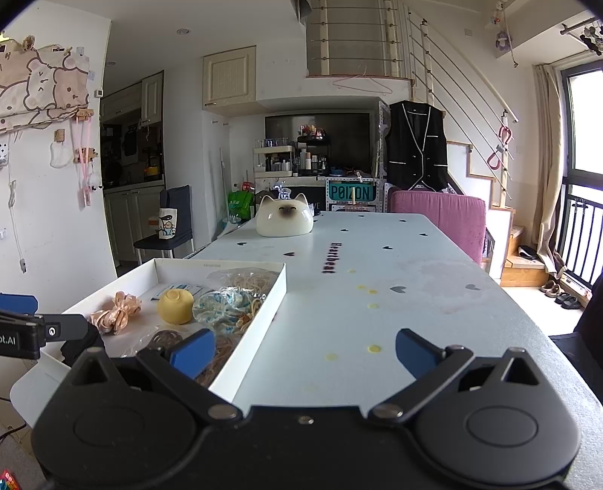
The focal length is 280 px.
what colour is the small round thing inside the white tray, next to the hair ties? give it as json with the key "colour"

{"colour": "yellow"}

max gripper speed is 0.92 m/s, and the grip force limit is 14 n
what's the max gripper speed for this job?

the max gripper speed is 0.92 m/s.

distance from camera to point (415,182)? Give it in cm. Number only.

187.6

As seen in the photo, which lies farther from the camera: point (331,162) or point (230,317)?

point (331,162)

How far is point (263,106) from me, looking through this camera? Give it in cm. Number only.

208.0

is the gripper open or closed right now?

open

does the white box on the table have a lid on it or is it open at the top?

open at the top

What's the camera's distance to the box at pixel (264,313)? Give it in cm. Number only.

33.6

